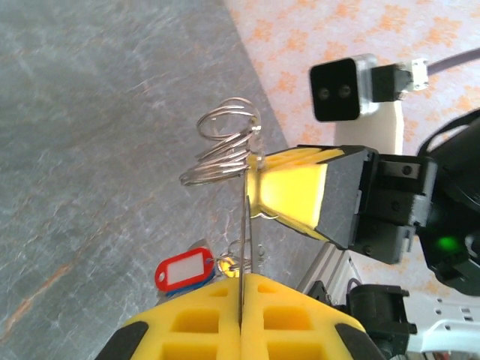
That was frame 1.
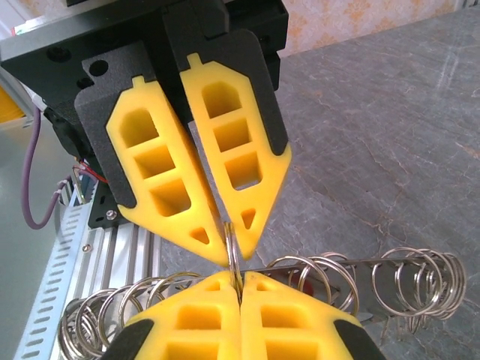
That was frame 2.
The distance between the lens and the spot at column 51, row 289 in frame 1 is 21.8 cm.
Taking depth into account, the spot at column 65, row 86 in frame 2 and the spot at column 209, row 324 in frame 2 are 9.4 cm apart.
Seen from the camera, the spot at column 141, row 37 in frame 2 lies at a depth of 9.8 cm.
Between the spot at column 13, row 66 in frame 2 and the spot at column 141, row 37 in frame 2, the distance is 4.0 cm.
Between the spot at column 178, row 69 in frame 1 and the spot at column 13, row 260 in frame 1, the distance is 33.4 cm.
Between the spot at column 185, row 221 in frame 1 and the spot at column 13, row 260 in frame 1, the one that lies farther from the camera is the spot at column 185, row 221 in frame 1.
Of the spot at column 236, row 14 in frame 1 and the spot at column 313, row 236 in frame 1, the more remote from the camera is the spot at column 236, row 14 in frame 1.
